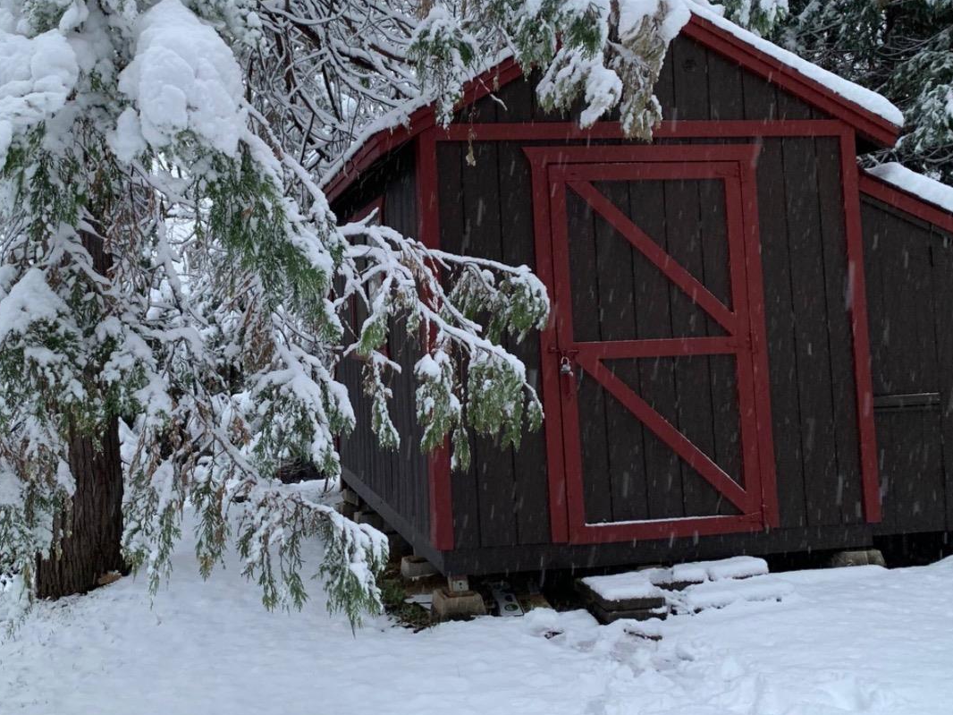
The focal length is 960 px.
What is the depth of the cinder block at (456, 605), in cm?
531.6
